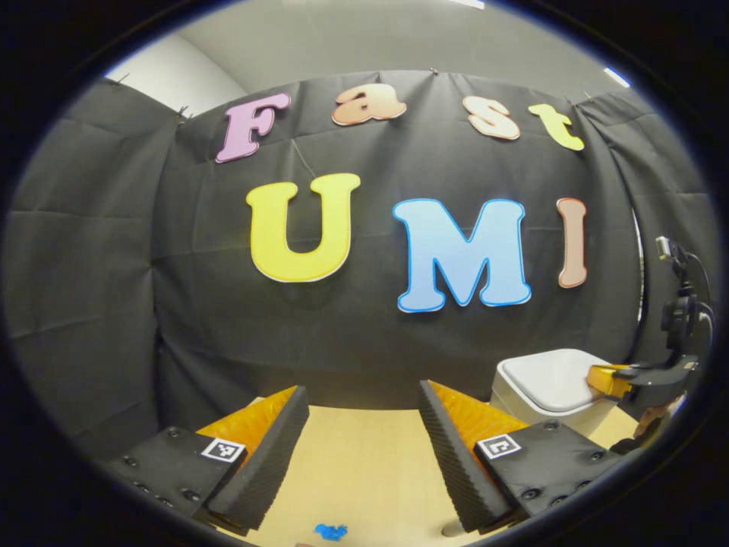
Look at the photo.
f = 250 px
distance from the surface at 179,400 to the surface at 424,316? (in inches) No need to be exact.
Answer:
43 inches
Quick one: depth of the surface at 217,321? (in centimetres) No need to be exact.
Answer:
67 centimetres
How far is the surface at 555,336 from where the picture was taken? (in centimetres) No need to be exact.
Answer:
48 centimetres
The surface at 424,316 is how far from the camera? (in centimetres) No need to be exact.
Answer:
61 centimetres
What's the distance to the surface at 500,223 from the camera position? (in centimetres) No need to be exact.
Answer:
54 centimetres
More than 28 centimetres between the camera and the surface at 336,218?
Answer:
Yes
